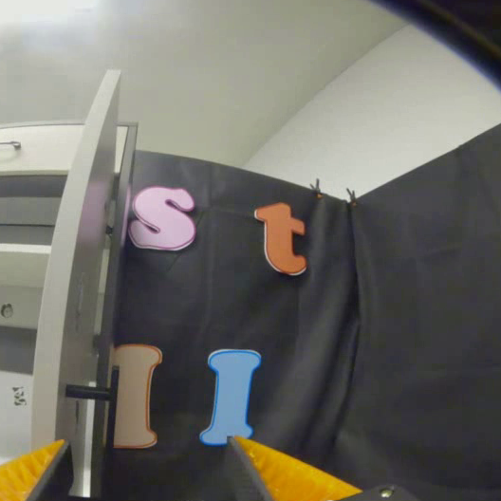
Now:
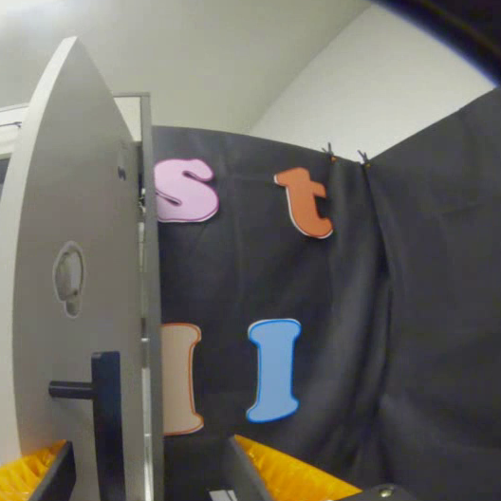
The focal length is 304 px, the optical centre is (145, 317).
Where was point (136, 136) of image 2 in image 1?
[117, 165]
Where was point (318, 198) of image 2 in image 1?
[296, 235]
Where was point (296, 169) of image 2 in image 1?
[278, 205]
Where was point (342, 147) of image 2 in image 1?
[330, 184]
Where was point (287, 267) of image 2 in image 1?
[256, 300]
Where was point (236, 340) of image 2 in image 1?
[196, 366]
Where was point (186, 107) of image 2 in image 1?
[189, 134]
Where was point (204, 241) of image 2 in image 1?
[176, 269]
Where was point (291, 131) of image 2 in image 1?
[282, 167]
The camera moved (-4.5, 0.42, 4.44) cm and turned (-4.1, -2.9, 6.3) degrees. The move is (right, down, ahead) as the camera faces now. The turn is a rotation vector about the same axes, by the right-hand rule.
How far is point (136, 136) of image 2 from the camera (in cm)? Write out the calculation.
Same point in image 1: (117, 165)
Lens distortion: too large to triangulate
Depth by eye ≈ 40.3 cm
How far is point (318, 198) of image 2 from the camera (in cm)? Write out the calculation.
Same point in image 1: (296, 235)
Lens distortion: too large to triangulate
Depth by eye ≈ 77.5 cm
